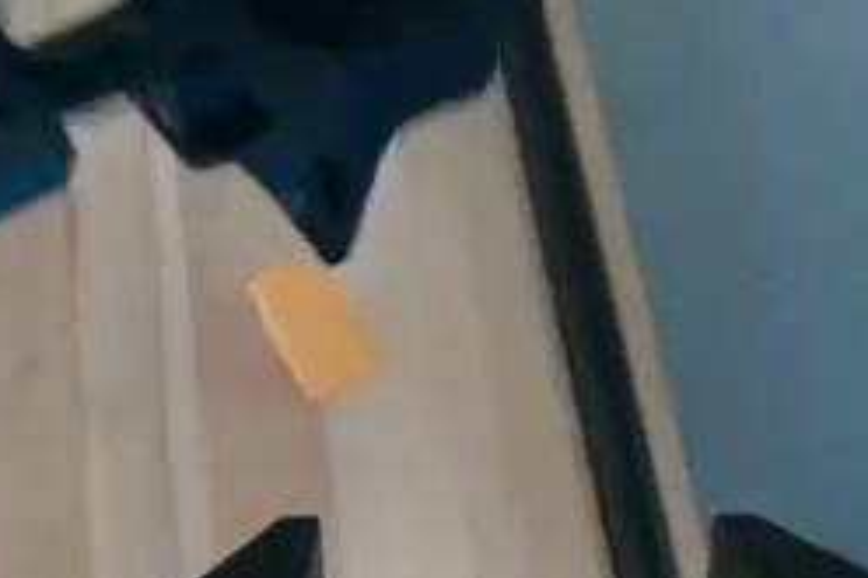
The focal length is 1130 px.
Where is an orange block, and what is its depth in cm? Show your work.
Location: (299, 292)
Opposite edges: (285, 269), (341, 393)
Size in the image = sqrt((341 - 285)^2 + (393 - 269)^2) = 136 px
Physical size: about 5.6 cm
Distance = focal length * physical size / size in the image = 1130 * 5.6 / 136 = 46.5 cm
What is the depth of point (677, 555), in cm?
41.7
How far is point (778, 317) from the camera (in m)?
1.34
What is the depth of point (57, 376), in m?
0.44
